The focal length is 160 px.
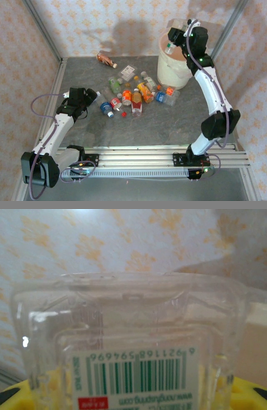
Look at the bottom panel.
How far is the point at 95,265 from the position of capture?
313mm

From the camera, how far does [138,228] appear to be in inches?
10.14

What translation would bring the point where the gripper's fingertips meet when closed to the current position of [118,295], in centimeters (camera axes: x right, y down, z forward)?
(-2.7, -5.4, 16.0)

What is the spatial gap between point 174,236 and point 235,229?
0.09 metres

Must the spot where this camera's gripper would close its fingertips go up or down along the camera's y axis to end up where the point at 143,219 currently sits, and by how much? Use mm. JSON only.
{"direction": "up", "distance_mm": 170}

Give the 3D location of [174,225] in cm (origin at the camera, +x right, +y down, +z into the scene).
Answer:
(6.0, -12.6, 24.8)

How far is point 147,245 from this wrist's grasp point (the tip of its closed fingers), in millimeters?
230

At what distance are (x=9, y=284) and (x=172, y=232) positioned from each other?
369 millimetres

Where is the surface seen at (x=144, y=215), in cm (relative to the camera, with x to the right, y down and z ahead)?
(1.5, -13.9, 24.4)

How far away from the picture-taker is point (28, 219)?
0.873 ft

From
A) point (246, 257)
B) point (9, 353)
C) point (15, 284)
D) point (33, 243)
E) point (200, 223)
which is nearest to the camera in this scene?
point (200, 223)

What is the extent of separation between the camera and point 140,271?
0.31 meters

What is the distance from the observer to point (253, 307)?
0.642 ft

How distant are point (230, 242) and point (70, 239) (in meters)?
0.27

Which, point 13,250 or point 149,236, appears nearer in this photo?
point 149,236

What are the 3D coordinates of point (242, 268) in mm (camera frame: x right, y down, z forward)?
(187, -69, 283)

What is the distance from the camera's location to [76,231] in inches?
10.67

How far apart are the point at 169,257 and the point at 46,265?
241 millimetres

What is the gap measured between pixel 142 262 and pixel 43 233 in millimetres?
178

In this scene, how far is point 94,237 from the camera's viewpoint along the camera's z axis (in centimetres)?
27.5

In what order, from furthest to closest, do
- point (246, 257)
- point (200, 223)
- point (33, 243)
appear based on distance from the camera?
point (33, 243) → point (246, 257) → point (200, 223)

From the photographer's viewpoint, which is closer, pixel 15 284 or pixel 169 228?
pixel 169 228

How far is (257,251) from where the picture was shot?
261 millimetres

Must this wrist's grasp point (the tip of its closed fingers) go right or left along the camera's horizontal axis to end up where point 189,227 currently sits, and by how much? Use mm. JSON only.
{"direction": "right", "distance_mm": 82}

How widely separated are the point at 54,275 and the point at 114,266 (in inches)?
5.24

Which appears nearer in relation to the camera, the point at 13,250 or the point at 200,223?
the point at 200,223

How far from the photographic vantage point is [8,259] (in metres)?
0.32
